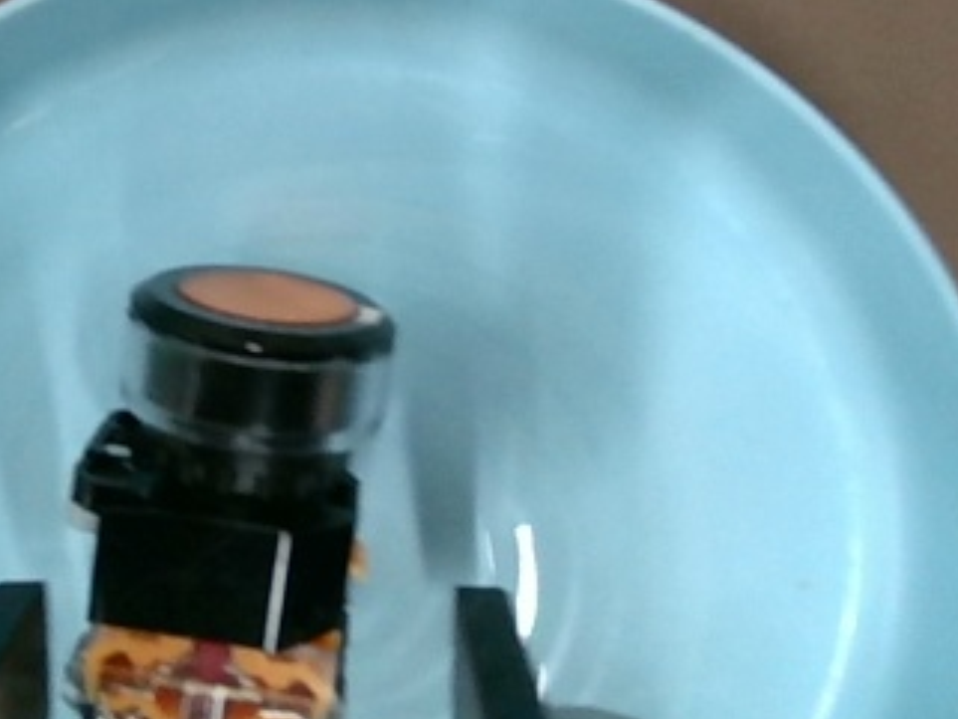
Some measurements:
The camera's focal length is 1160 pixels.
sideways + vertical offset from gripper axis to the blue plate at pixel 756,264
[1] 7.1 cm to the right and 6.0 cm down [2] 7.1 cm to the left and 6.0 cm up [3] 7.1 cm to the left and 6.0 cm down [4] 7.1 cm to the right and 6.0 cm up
4
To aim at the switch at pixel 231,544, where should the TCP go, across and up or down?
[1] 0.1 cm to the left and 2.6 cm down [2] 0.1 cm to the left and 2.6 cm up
2
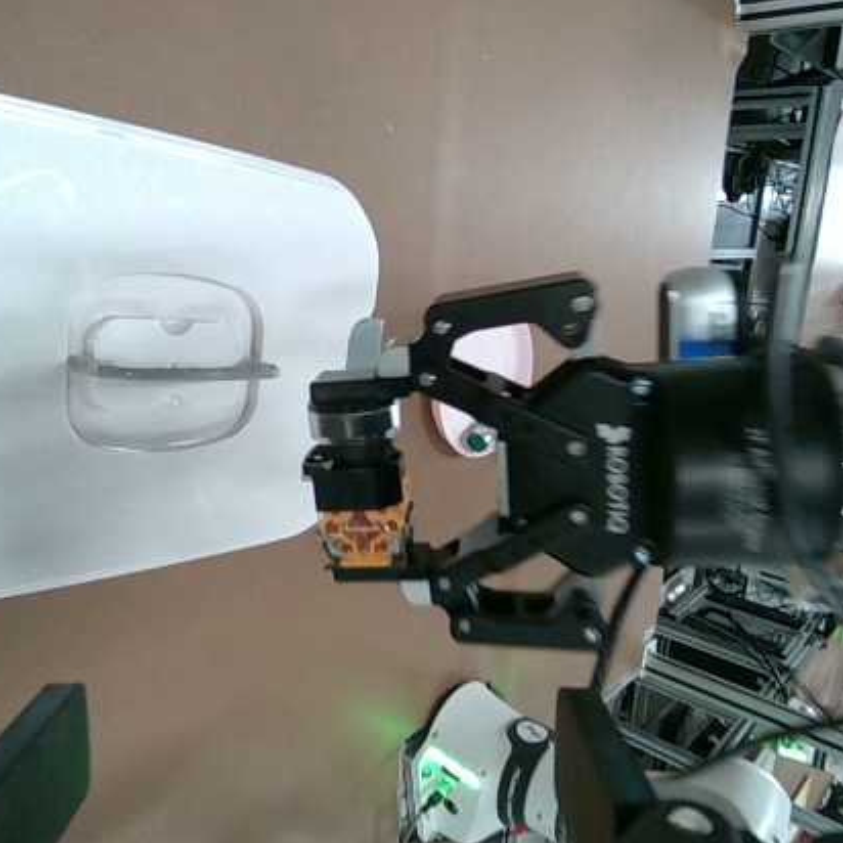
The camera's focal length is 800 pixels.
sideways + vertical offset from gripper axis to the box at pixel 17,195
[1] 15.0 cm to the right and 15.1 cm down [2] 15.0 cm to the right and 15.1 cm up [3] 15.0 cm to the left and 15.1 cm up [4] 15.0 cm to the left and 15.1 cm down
3
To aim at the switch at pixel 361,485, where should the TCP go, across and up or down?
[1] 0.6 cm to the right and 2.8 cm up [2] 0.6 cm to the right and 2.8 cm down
1
